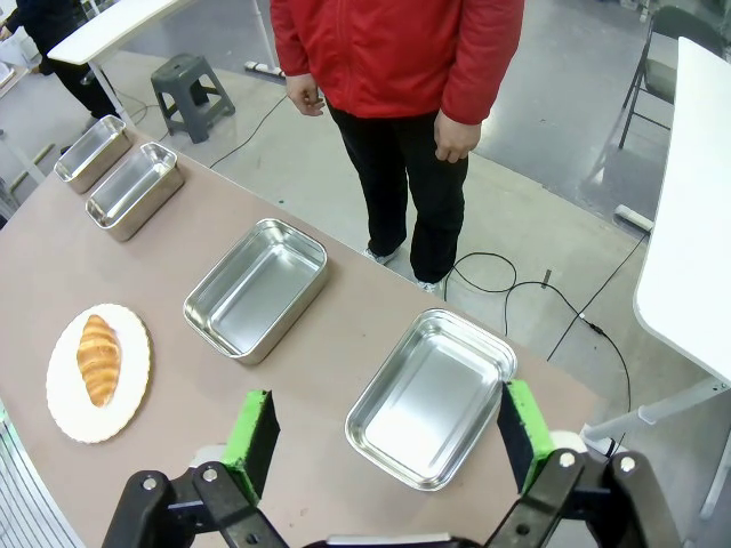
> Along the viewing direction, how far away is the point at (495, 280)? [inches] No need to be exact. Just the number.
60
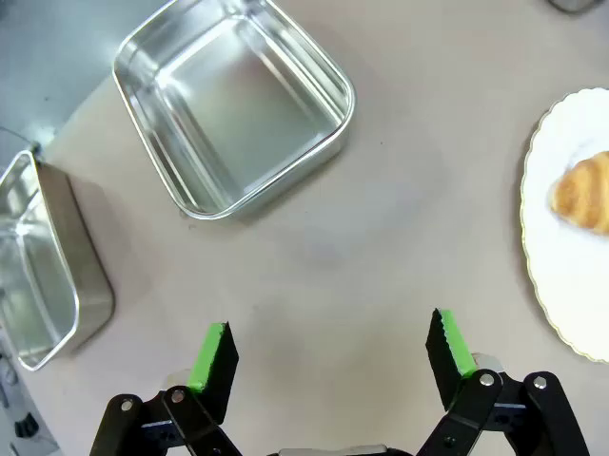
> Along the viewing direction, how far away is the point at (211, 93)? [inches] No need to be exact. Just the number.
10
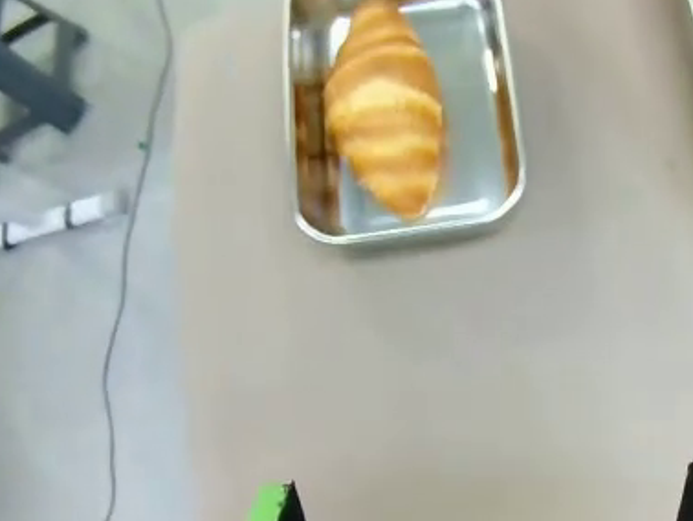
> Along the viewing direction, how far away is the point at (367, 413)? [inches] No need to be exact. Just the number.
15
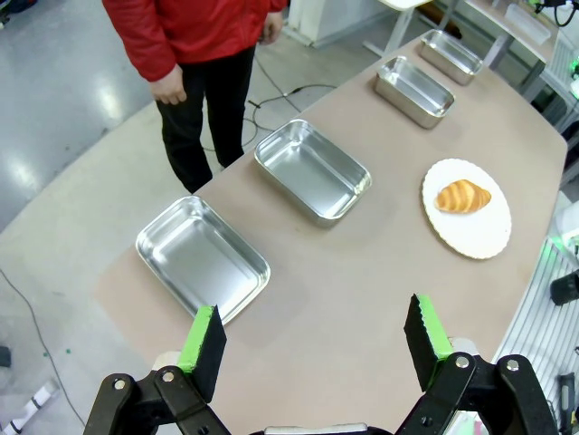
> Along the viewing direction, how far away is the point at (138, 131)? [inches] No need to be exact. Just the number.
66
